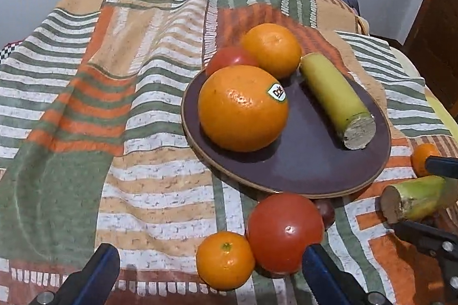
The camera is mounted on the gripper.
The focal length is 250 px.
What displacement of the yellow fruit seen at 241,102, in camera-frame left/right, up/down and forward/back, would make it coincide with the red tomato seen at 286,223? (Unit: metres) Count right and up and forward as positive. [0.020, -0.072, -0.029]
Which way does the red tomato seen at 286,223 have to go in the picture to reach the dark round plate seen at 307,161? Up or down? up
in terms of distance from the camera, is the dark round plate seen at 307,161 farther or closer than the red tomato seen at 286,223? farther
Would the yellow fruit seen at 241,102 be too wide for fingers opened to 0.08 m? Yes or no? No
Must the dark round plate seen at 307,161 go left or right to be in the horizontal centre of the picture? left
